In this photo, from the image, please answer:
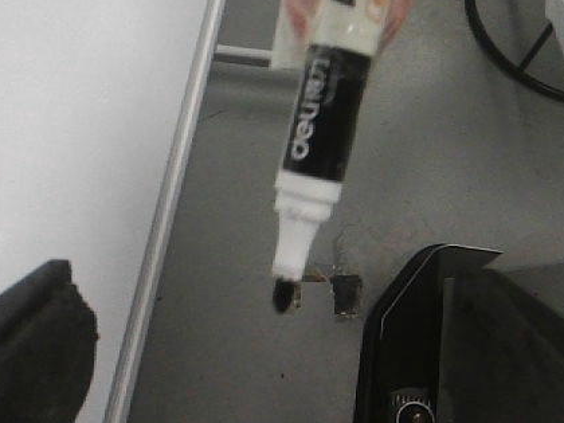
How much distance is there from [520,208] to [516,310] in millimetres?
1136

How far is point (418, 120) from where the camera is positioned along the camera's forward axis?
1.220m

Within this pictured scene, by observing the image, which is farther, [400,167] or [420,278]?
[400,167]

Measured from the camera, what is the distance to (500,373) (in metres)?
0.098

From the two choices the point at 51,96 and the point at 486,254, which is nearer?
the point at 51,96

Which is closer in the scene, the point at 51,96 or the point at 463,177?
the point at 51,96

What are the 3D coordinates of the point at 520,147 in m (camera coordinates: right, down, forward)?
(0.436, -0.119, 1.209)

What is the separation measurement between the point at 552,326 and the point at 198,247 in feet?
3.474

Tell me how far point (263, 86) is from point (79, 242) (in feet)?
2.911

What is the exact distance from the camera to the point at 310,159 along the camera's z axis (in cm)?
14.0

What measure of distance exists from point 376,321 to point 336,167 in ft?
2.995

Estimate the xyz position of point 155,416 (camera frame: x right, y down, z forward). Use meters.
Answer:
(-0.196, 0.315, 1.046)

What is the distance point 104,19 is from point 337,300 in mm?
770

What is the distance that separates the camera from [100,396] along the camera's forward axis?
0.398 m

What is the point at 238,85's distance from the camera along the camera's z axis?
1.237 meters

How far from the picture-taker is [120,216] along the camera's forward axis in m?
0.417

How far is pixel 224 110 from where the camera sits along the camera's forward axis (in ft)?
4.006

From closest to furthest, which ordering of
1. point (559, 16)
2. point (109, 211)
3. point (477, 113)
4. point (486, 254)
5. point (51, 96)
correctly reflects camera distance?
1. point (51, 96)
2. point (109, 211)
3. point (559, 16)
4. point (486, 254)
5. point (477, 113)

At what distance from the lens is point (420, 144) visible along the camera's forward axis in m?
1.203

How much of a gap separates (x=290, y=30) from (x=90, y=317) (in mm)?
83

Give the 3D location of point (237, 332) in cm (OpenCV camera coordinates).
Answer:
(-7.3, 19.5, 108.9)

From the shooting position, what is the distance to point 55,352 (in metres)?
0.096

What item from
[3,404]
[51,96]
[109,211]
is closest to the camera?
[3,404]
